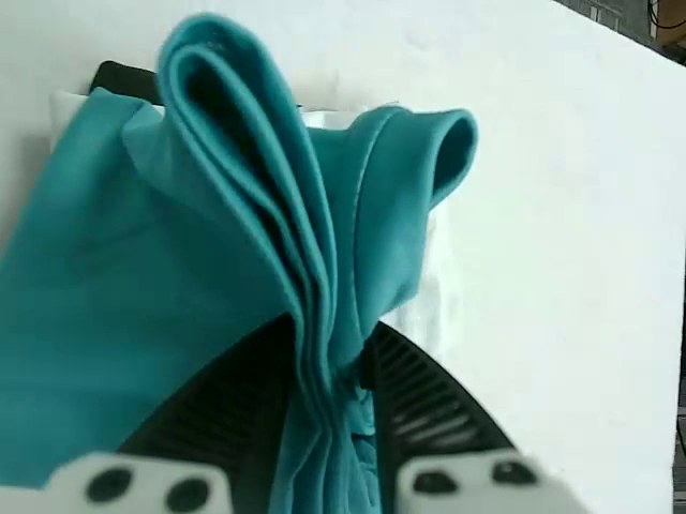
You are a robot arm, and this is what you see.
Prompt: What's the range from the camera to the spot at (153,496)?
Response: 6.9 centimetres

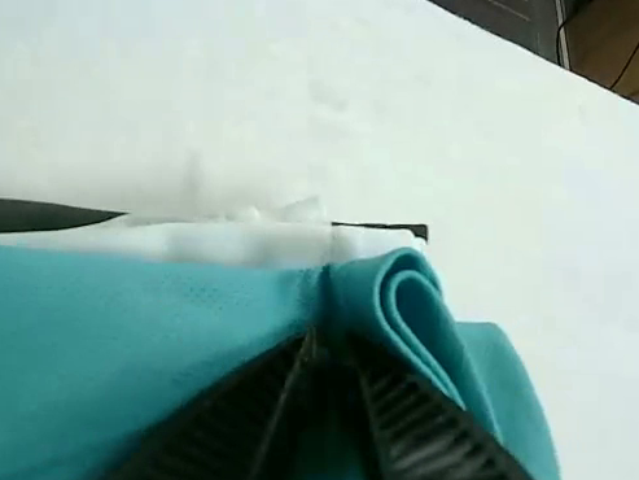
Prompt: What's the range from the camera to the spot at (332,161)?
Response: 22.2 centimetres

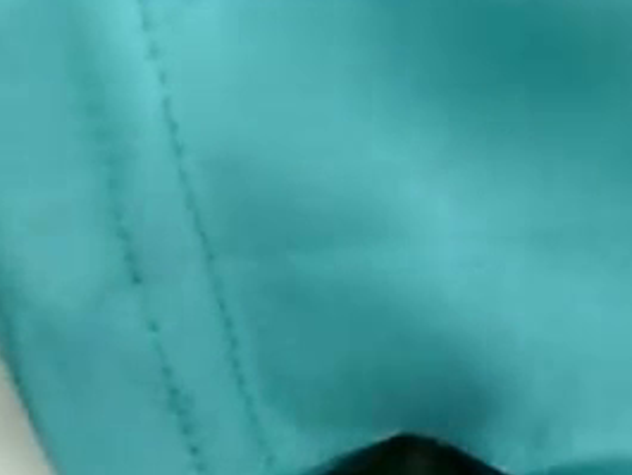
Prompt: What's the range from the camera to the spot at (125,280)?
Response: 11.2 centimetres

